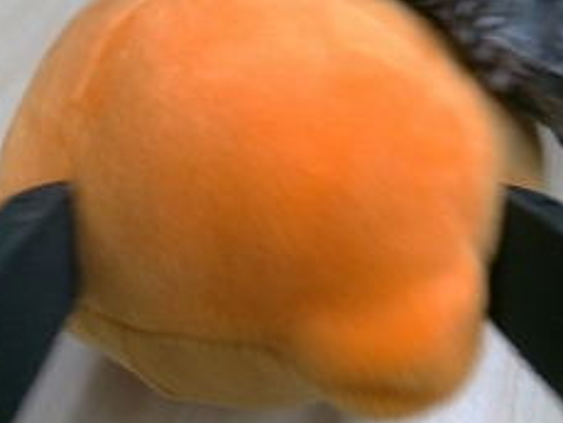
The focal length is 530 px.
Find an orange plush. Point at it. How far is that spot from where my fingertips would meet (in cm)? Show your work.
Where the fingertips would meet: pixel (272, 211), depth ≈ 11.4 cm
Orange plush: pixel (287, 152), depth ≈ 7.2 cm
Ahead = object depth - fingertip depth = 7.2 - 11.4 = -4.2 cm
Right of the fingertips ≈ -0.1 cm
Down from the fingertips ≈ -1.1 cm
Total distance = √(ahead² + right² + down²) = √((-4.2)² + (-0.1)² + (-1.1)²) = 4.3 cm
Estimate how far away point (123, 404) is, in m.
0.155
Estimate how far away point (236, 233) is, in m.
0.075
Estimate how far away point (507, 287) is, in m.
0.085
